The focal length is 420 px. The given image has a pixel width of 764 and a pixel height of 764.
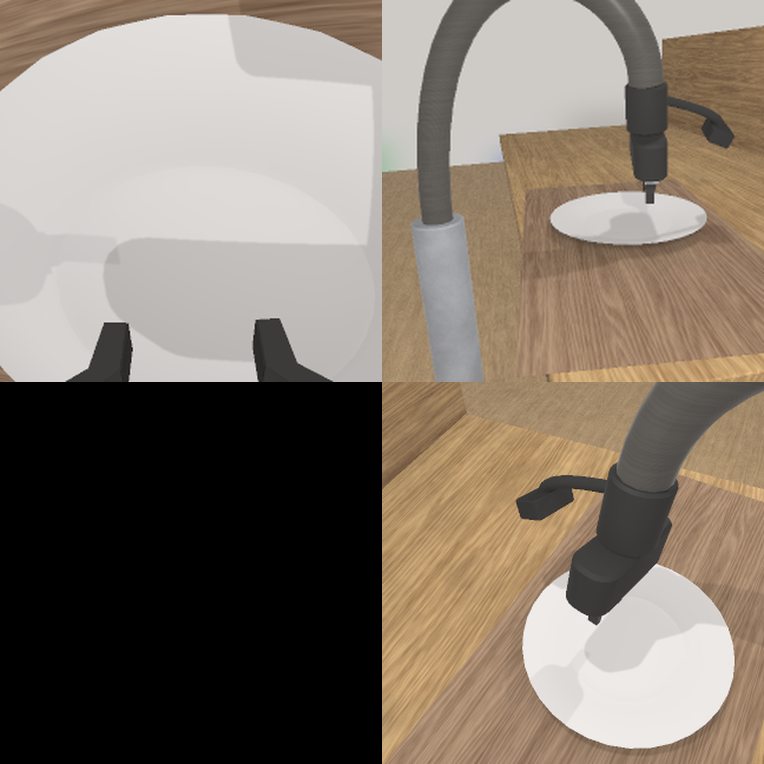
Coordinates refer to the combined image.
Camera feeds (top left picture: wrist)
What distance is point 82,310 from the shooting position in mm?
199

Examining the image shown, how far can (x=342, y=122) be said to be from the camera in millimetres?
129

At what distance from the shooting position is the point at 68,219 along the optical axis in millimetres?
174

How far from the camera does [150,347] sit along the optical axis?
20.3 centimetres

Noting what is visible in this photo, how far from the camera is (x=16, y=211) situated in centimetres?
17.0

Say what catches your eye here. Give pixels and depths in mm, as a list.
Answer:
- plate [223, 231]: 165 mm
